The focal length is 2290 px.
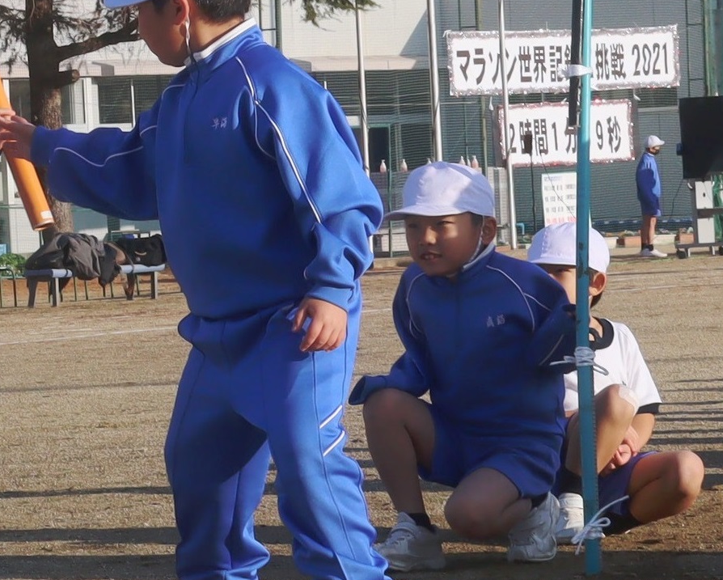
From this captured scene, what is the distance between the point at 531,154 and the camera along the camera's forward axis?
94.7ft

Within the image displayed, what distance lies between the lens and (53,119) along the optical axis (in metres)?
31.0

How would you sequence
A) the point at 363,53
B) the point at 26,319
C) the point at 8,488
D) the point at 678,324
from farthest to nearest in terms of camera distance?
the point at 363,53 → the point at 26,319 → the point at 678,324 → the point at 8,488

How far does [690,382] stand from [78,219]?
85.0 ft

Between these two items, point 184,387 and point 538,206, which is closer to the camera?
point 184,387

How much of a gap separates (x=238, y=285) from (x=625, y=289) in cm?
1919

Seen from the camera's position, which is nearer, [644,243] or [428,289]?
[428,289]

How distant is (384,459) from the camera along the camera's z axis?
273 inches

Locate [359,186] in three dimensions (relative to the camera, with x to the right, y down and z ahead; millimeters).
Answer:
(-5, -239, 5285)

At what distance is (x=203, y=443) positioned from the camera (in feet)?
18.2

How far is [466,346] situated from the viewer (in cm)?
691

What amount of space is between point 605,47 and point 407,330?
2381cm

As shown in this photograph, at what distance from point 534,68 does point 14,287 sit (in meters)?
7.80

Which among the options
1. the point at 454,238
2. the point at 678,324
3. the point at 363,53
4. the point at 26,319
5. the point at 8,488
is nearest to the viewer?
the point at 454,238

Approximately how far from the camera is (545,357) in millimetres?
6883

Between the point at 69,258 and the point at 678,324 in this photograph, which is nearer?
the point at 678,324

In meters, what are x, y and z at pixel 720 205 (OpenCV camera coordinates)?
(5.66, -1.32, 35.98)

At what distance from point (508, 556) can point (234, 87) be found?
2275 mm

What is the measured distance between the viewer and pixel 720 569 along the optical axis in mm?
6710

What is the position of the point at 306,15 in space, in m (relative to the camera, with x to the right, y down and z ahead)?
(-0.88, -4.34, 36.22)

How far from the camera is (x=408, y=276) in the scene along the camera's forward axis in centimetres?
715

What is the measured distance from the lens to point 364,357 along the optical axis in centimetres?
1558

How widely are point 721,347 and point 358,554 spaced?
10.2 m
